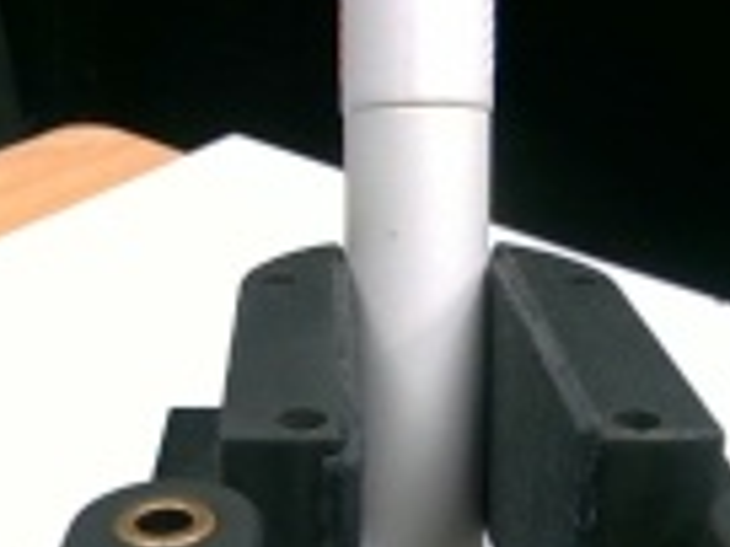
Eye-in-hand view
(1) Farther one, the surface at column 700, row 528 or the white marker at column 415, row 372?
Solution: white marker at column 415, row 372
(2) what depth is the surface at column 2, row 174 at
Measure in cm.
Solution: 57.8
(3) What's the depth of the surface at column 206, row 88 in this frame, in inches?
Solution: 43.4
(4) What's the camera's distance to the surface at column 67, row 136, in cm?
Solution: 63.3
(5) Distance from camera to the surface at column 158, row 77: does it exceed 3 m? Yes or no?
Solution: No
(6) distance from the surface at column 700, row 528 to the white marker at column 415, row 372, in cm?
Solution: 3.3
